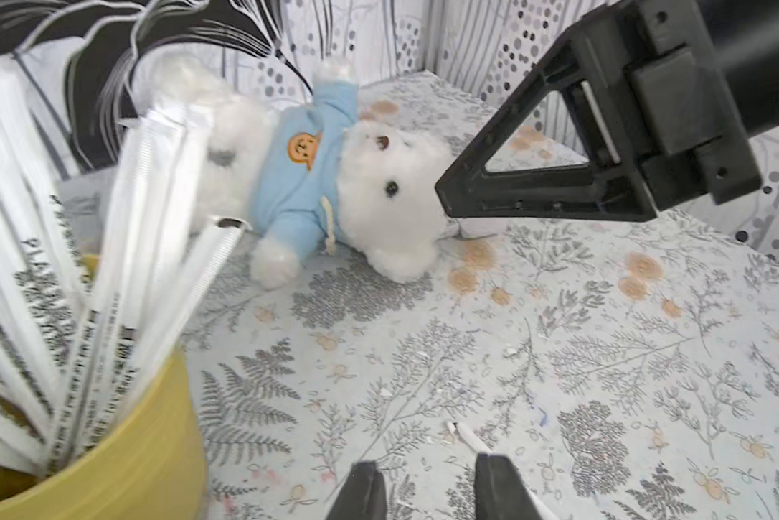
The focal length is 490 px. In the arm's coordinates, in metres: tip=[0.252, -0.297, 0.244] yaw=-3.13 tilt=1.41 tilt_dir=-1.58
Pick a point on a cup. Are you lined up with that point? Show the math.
Cup: at (26, 507)
Spot straight below the gripper: below the image
Error right in the image ≈ -0.118 m
Error up in the image ≈ 0.025 m
Image right, in the arm's axes = (cos(yaw), sin(yaw)) = (cos(-3.13), sin(-3.13)) = (-1.000, -0.012)
Image up, in the arm's axes = (-sin(yaw), cos(yaw)) = (0.012, -1.000)
Move = error right × image right + error up × image up = -0.118 × (-1.000, -0.012) + 0.025 × (0.012, -1.000) = (0.118, -0.024) m
New position = tip + move = (0.252, -0.297) + (0.118, -0.024) = (0.370, -0.321) m
Distance to move = √(0.118² + (-0.024)²) = 0.120 m
Lined up (within 0.02 m)? 0.120 ≥ 0.02, so no
